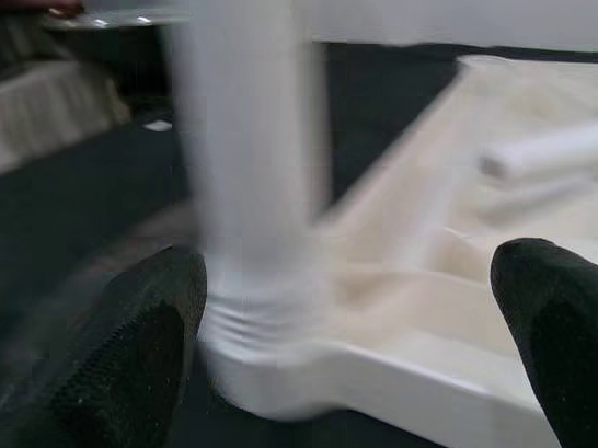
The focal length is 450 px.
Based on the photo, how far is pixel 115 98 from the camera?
32.21 inches

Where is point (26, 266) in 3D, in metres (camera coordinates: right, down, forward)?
(-0.166, 0.026, 0.275)

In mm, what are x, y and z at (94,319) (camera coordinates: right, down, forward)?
(-31, 15, 69)

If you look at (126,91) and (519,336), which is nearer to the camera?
(519,336)

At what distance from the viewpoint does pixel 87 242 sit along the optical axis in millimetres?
293

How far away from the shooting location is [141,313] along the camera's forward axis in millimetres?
70

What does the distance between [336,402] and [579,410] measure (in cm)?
10.6

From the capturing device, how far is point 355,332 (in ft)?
0.54

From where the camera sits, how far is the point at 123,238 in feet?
0.96

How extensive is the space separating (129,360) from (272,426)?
0.11 m

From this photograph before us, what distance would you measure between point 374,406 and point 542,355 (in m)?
0.09

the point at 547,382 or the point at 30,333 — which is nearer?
the point at 547,382

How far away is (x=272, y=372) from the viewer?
0.518 feet

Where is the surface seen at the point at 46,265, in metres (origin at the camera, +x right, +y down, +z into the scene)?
(-0.153, 0.025, 0.273)

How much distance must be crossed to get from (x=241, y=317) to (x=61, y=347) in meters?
0.10

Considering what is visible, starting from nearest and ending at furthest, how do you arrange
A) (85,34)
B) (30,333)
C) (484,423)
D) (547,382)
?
(547,382)
(484,423)
(30,333)
(85,34)

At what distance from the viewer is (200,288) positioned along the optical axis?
0.308ft

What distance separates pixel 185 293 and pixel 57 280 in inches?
8.28

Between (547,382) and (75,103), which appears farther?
(75,103)

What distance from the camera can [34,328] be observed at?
224 millimetres

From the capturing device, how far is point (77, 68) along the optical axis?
32.46 inches

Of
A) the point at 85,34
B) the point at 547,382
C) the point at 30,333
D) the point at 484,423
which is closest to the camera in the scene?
the point at 547,382
